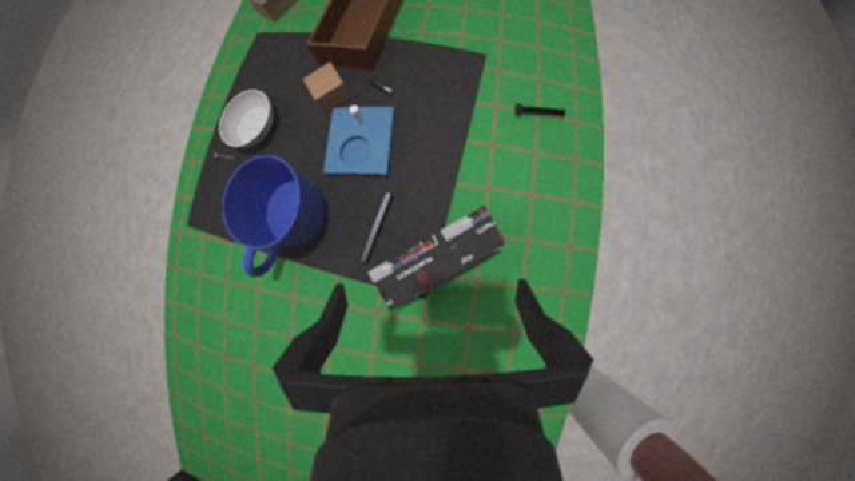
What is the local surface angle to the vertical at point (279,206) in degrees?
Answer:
~90 deg
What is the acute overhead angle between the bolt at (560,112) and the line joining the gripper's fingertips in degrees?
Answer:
~2 deg
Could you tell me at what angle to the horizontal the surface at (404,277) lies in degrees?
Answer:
~0 deg
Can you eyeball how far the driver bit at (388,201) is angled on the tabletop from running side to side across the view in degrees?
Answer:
~69 deg
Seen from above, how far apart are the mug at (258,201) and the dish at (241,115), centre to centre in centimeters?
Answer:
~12.2 cm
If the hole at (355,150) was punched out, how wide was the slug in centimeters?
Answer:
~3.2 cm
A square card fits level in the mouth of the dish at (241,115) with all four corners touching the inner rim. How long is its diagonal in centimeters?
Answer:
~6.5 cm
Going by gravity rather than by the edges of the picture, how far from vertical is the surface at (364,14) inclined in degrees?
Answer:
~90 deg
